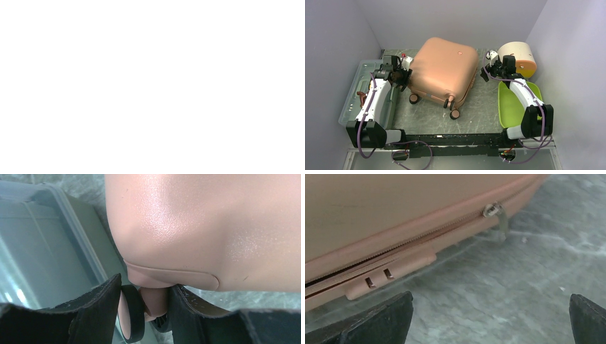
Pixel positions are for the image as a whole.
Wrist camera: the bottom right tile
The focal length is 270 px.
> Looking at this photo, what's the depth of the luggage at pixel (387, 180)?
about 160 mm
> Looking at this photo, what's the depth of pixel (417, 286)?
about 323 mm
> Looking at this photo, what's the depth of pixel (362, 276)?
about 218 mm
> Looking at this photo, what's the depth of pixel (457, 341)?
about 308 mm
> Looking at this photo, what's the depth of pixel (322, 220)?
about 161 mm
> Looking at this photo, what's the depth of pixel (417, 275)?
about 325 mm
